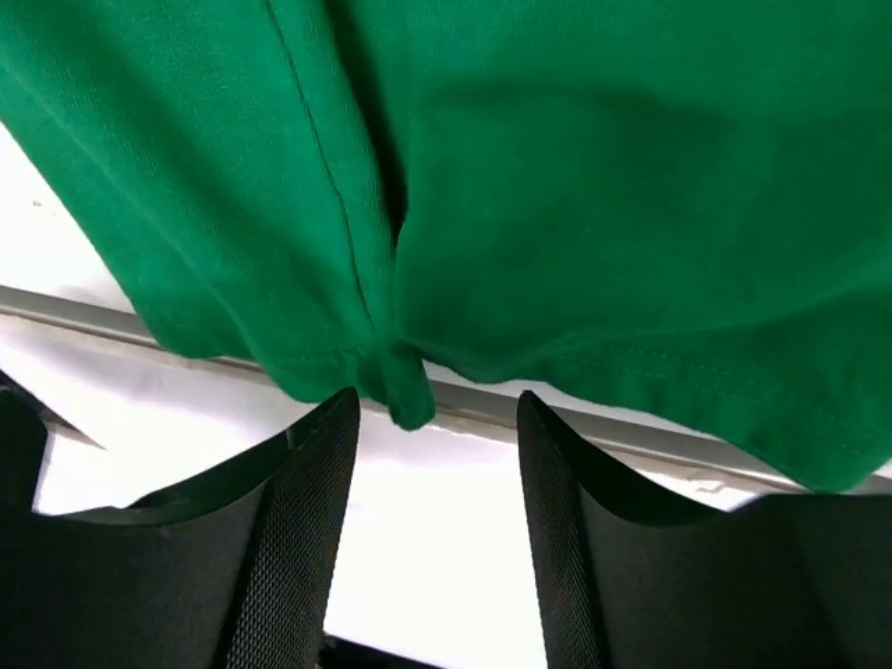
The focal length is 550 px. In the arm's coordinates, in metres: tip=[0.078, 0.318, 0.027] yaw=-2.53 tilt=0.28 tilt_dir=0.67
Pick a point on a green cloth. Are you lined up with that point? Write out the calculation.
Green cloth: at (620, 202)
Spot straight below the gripper: (436, 400)
Offset right in the image ≈ 0.034 m
Offset up in the image ≈ 0.066 m
Image right, in the arm's axes = (cos(yaw), sin(yaw)) = (cos(-2.53), sin(-2.53)) = (-0.819, -0.574)
Image up, in the arm's axes = (-sin(yaw), cos(yaw)) = (0.574, -0.819)
Move = offset right × image right + offset up × image up = 0.034 × (-0.819, -0.574) + 0.066 × (0.574, -0.819) = (0.010, -0.074) m
Goal = tip + move = (0.078, 0.318) + (0.010, -0.074) = (0.088, 0.244) m
Length of the move = √(0.010² + (-0.074)²) = 0.075 m
Lined up (within 0.02 m)? 0.075 ≥ 0.02, so no
